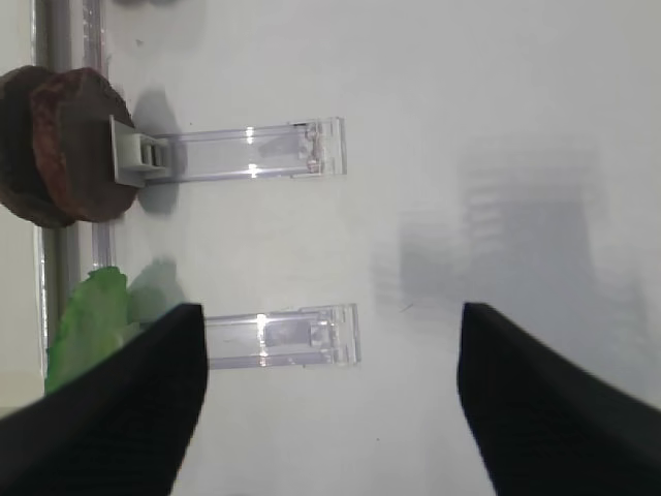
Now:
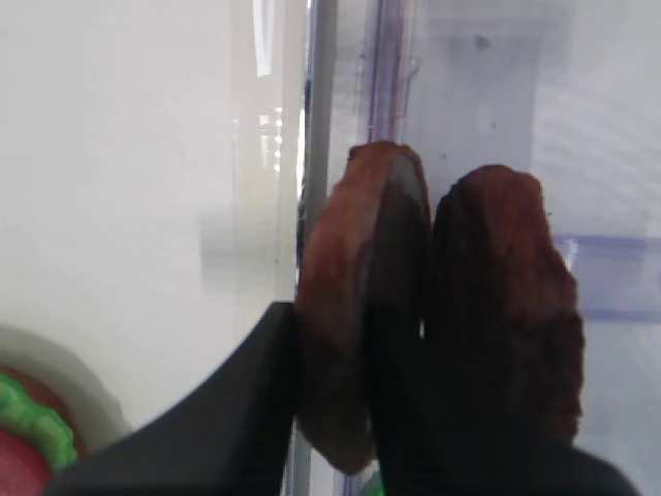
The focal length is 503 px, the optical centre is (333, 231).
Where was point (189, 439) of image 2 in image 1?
on the gripper
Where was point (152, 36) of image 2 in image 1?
out of view
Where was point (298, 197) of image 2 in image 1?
hidden
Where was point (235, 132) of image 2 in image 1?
hidden
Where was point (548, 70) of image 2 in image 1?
[173, 49]
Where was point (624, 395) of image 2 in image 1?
[257, 228]
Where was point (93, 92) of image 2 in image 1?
out of view
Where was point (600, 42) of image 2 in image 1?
[195, 32]
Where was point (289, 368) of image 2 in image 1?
on the gripper
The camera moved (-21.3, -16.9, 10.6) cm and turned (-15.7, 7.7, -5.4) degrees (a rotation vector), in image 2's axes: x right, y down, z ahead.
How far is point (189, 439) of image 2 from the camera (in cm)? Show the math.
In image 1: it moves with the camera, so can't triangulate
Estimated depth ≈ 6.5 cm
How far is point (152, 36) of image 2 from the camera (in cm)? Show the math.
In image 1: out of view, so can't triangulate
Estimated depth ≈ 17.3 cm
